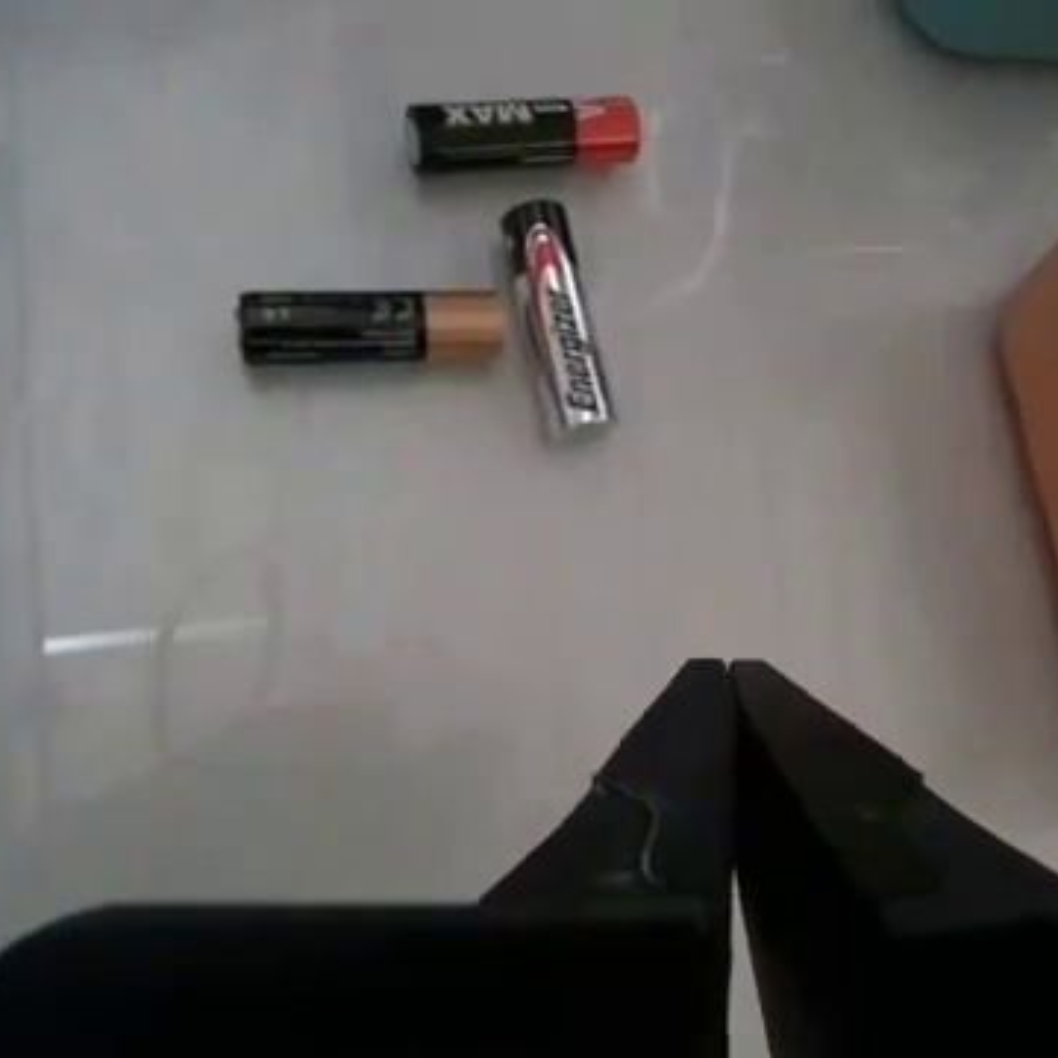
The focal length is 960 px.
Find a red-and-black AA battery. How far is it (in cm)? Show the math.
Position in the image: (498, 133)
Edge pixels: (406, 138), (641, 129)
Apparent size = √((641 - 406)² + (138 - 129)²) = 235 px
Actual size ≈ 5.0 cm
Depth = focal length × actual size / apparent size = 960 × 5.0 / 235 = 20.4 cm
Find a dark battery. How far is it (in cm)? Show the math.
Position in the image: (374, 324)
Edge pixels: (239, 329), (504, 329)
Apparent size = 504 - 239 = 265 px
Actual size ≈ 4.8 cm
Depth = focal length × actual size / apparent size = 960 × 4.8 / 265 = 17.4 cm
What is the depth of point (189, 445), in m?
0.173
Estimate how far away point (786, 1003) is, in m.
0.079
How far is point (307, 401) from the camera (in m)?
0.181
